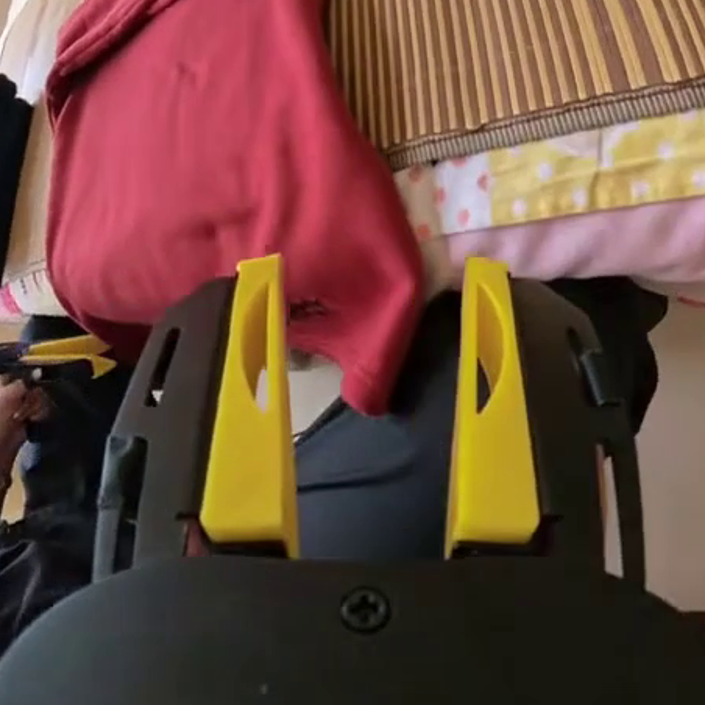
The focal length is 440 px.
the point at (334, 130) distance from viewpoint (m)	0.215
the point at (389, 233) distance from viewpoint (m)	0.220
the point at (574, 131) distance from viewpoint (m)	0.174
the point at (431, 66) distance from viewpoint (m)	0.205
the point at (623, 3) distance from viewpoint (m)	0.144
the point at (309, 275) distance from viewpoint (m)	0.237
